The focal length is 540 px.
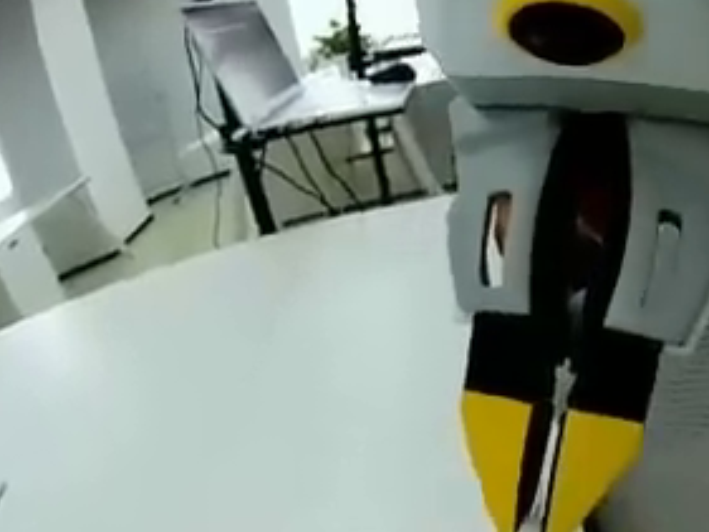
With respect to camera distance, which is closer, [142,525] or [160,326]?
[142,525]

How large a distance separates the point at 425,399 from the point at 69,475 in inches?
14.40

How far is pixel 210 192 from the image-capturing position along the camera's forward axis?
5.025 metres

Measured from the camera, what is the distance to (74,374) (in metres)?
0.648

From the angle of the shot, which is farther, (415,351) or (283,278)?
(283,278)

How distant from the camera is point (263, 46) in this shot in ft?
3.375

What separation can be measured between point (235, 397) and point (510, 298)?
386mm

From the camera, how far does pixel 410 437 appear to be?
356 millimetres

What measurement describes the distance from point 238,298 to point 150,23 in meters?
5.018

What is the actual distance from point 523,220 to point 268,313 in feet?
1.595

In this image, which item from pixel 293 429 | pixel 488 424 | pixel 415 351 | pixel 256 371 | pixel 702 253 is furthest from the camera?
pixel 256 371

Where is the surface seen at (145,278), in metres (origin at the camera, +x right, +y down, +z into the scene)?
(-0.360, 0.004, 0.867)

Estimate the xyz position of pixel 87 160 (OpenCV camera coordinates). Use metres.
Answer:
(-2.351, -1.025, 4.181)

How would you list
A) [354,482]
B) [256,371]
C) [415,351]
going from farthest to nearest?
[256,371] > [415,351] > [354,482]

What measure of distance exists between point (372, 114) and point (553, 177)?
2.241ft

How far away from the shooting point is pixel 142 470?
420 mm

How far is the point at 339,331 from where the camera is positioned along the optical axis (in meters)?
0.510

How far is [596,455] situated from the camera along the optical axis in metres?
0.116

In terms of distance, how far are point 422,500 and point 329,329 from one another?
24.1cm

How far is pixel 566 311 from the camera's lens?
0.435 ft

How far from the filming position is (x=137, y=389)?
0.546 meters

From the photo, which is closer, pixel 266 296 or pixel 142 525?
pixel 142 525

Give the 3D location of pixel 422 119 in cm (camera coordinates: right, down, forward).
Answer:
(23.3, -56.6, 199.4)
